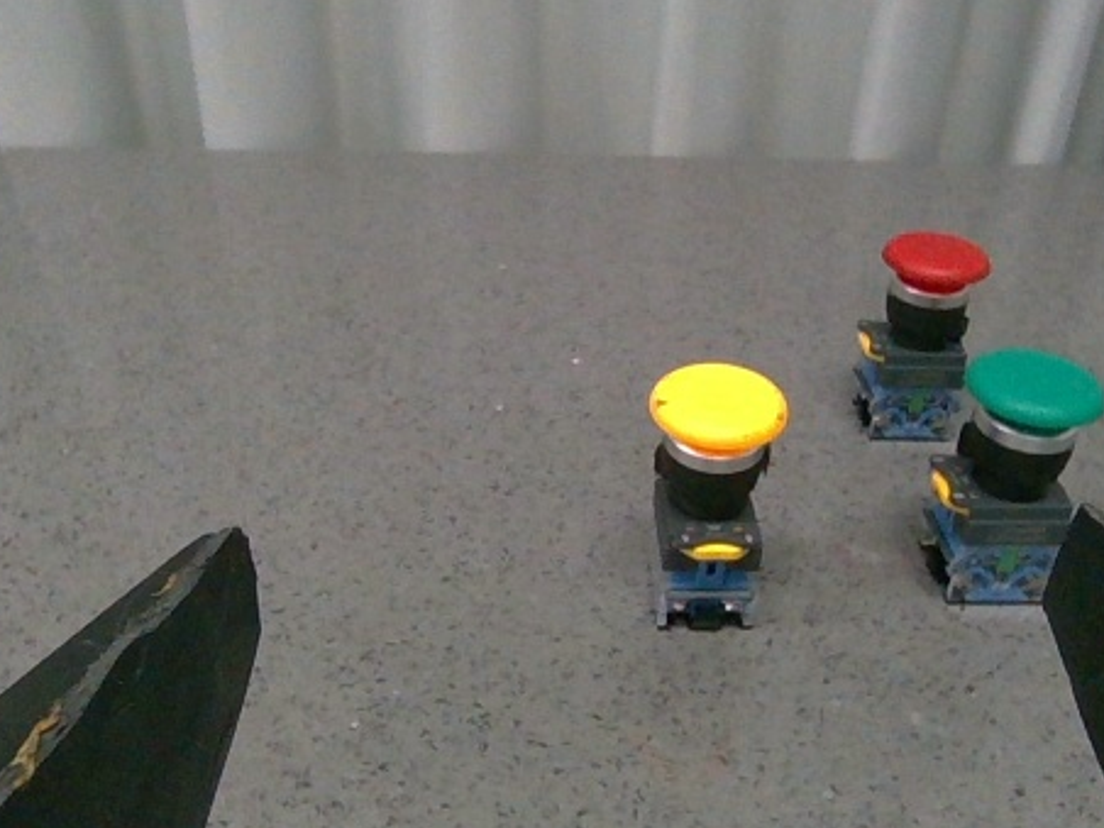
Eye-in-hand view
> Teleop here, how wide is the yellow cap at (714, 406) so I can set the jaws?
3.9 centimeters
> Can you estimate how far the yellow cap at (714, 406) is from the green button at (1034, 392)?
9.3 centimeters
